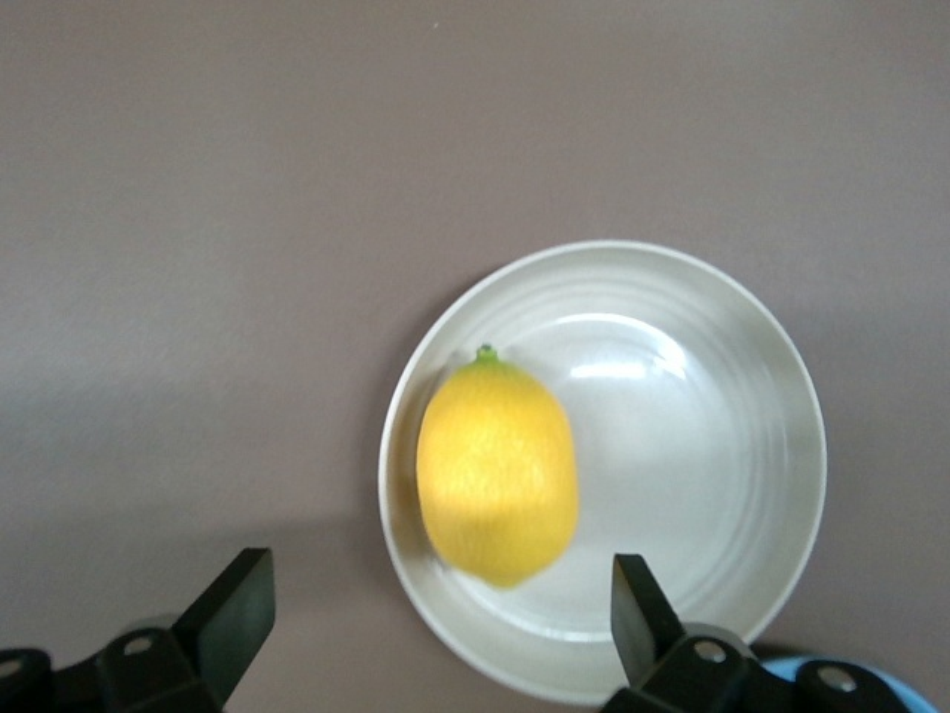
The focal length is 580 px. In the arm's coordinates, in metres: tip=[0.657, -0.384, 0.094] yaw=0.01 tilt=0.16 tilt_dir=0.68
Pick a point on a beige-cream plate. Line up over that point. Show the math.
Beige-cream plate: at (713, 447)
Spot straight below the gripper: (436, 538)
Error right in the image ≈ 0.130 m
Error up in the image ≈ 0.022 m
Image right, in the arm's axes = (cos(yaw), sin(yaw)) = (cos(0.01), sin(0.01)) = (1.000, 0.010)
Image up, in the arm's axes = (-sin(yaw), cos(yaw)) = (-0.010, 1.000)
Move = error right · image right + error up · image up = 0.130 · (1.000, 0.010) + 0.022 · (-0.010, 1.000) = (0.130, 0.023) m
Target = tip + move = (0.657, -0.384) + (0.130, 0.023) = (0.787, -0.361) m
Distance to move = √(0.130² + 0.023²) = 0.132 m
Lined up to begin with (within 0.02 m)? 0.132 ≥ 0.02, so no
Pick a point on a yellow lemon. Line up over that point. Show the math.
Yellow lemon: at (498, 470)
Spot straight below the gripper: (436, 538)
Error right in the image ≈ 0.022 m
Error up in the image ≈ 0.025 m
Image right, in the arm's axes = (cos(yaw), sin(yaw)) = (cos(0.01), sin(0.01)) = (1.000, 0.010)
Image up, in the arm's axes = (-sin(yaw), cos(yaw)) = (-0.010, 1.000)
Move = error right · image right + error up · image up = 0.022 · (1.000, 0.010) + 0.025 · (-0.010, 1.000) = (0.022, 0.025) m
Target = tip + move = (0.657, -0.384) + (0.022, 0.025) = (0.679, -0.359) m
Distance to move = √(0.022² + 0.025²) = 0.033 m
Lined up to begin with (within 0.02 m)? 0.033 ≥ 0.02, so no
